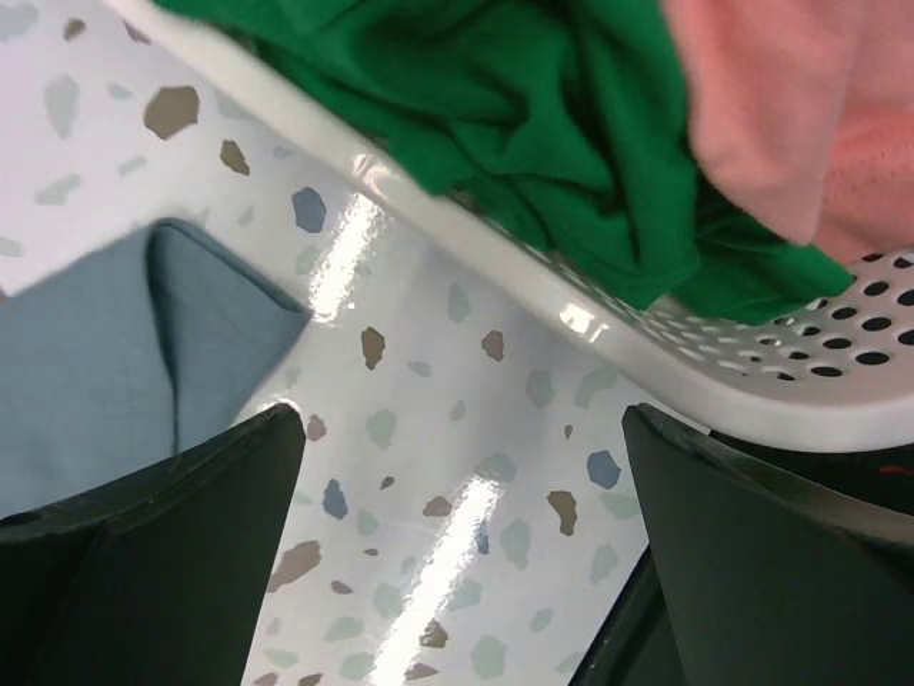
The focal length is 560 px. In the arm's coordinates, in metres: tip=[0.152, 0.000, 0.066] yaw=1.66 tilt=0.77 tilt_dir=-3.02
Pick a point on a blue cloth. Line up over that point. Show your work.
Blue cloth: pixel (134, 353)
Spot straight below the gripper: (469, 382)
Error right in the picture ≈ -0.124 m
Error up in the picture ≈ 0.011 m
Picture right, in the arm's axes = (cos(yaw), sin(yaw)) = (cos(1.66), sin(1.66)) = (-0.089, 0.996)
Picture up, in the arm's axes = (-sin(yaw), cos(yaw)) = (-0.996, -0.089)
Move = error right × picture right + error up × picture up = -0.124 × (-0.089, 0.996) + 0.011 × (-0.996, -0.089) = (0.000, -0.124) m
Target = tip + move = (0.152, 0.000) + (0.000, -0.124) = (0.152, -0.124) m
Length of the move = √(0.000² + (-0.124)²) = 0.124 m
Lined up before moving (within 0.02 m)? 0.124 ≥ 0.02, so no
